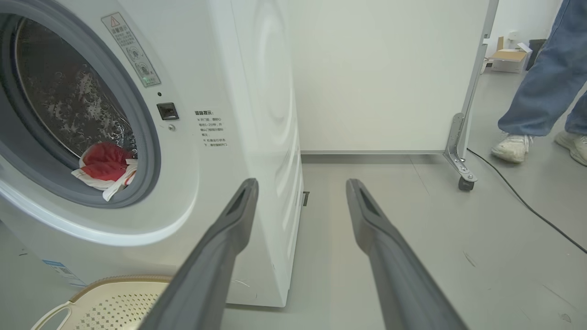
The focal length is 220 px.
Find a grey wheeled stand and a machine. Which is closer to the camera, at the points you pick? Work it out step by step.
Grey wheeled stand: pixel (467, 179), depth ≈ 76.3 cm
Machine: pixel (152, 76), depth ≈ 26.1 cm
Compare the depths: 26.1 < 76.3
Closer to the camera: machine
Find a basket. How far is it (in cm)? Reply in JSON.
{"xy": [111, 305], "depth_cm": 47.8}
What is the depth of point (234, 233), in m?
0.080
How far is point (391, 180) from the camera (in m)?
0.900
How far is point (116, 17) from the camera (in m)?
0.229
